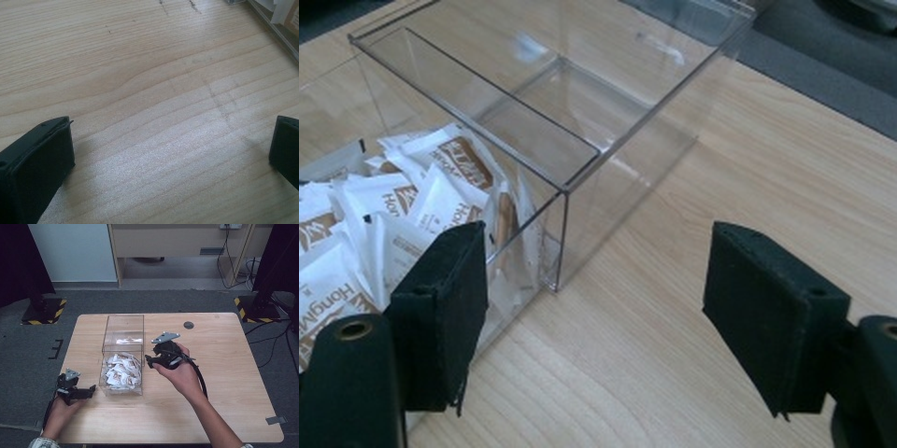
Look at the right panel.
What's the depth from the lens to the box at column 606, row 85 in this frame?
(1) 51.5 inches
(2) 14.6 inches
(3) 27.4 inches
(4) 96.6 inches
2

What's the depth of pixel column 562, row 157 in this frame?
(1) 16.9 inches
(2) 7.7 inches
2

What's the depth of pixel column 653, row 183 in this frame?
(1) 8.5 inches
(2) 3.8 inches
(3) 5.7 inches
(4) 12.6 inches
4

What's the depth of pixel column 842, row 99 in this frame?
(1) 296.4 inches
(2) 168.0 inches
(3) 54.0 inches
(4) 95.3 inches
3

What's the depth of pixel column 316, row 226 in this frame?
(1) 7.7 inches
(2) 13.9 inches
1

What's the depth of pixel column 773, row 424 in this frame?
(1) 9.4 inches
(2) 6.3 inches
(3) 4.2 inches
1

